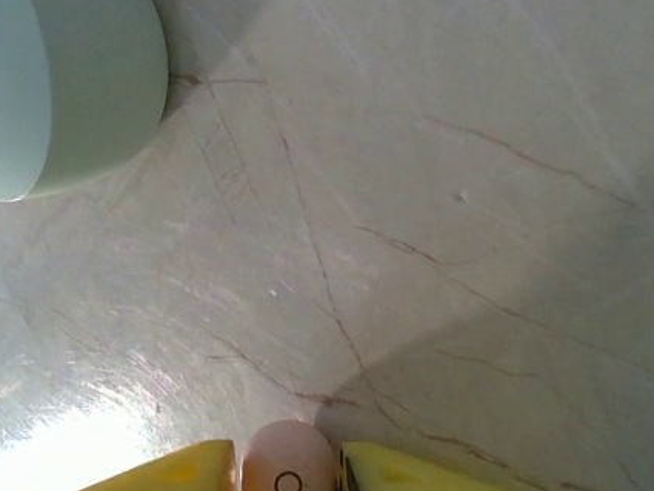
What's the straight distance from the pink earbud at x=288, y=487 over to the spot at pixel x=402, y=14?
approx. 65 mm
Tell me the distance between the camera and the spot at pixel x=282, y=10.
approx. 79 mm
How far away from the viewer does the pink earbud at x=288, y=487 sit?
approx. 87 mm
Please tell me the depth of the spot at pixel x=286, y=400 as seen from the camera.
approx. 101 mm
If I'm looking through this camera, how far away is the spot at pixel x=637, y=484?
approx. 72 mm
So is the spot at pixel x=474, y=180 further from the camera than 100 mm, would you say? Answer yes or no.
no
